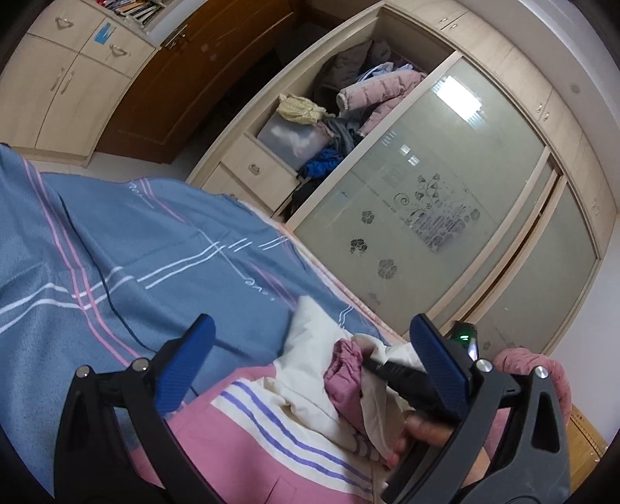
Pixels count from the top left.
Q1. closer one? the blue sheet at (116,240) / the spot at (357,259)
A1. blue sheet at (116,240)

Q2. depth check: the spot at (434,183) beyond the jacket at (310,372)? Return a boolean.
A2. true

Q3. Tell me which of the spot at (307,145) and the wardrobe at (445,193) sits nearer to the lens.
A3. wardrobe at (445,193)

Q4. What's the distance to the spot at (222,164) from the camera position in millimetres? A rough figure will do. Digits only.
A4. 1189

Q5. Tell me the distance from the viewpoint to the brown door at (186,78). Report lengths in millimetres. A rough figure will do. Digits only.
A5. 1244

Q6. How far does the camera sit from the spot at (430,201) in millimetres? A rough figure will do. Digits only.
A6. 982

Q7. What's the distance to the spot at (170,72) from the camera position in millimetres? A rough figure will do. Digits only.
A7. 1084

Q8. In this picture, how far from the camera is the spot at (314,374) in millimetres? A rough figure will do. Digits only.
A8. 275

